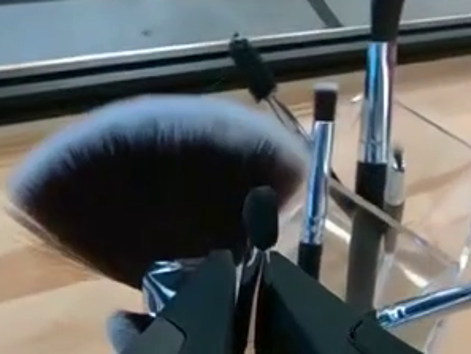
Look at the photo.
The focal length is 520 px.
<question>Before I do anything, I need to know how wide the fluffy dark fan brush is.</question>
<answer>For the fluffy dark fan brush, the width is 40mm.</answer>
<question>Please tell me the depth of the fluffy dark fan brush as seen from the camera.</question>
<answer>The range from the camera to the fluffy dark fan brush is 118mm.</answer>
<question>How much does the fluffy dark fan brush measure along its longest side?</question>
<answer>The true length of the fluffy dark fan brush, not its pixel size, is 64mm.</answer>
